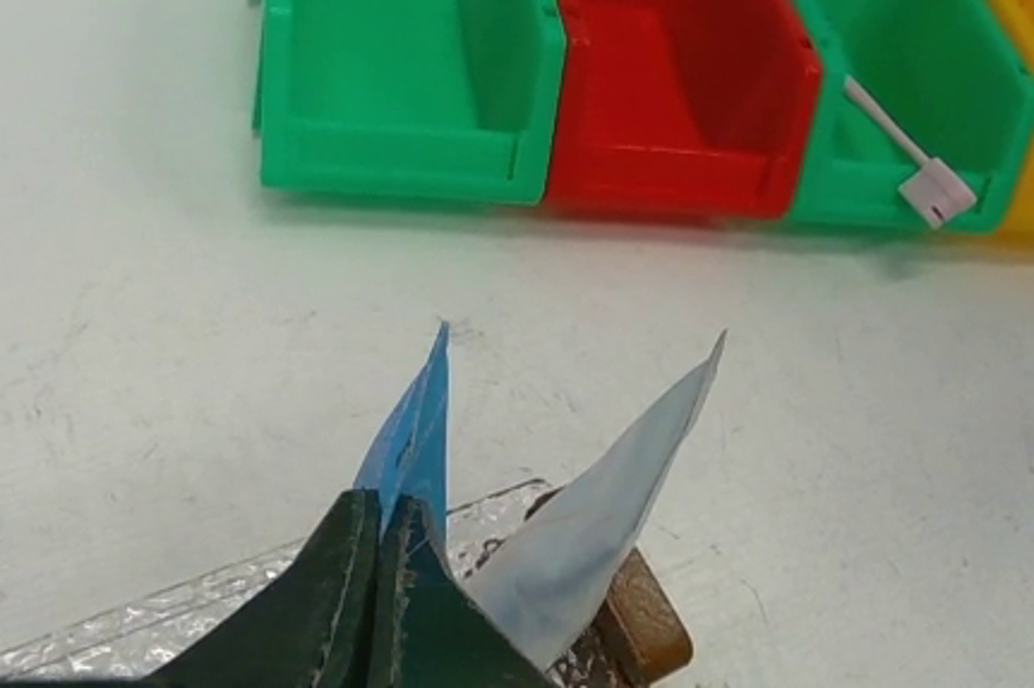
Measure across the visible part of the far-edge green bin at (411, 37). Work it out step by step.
Real span ≈ 12.0 cm
Edge pixels: (263, 4), (558, 17)
Span in the image = √((558 - 263)² + (17 - 4)²) = 295 px
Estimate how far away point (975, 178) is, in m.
0.451
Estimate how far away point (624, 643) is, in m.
0.253
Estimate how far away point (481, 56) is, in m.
0.453
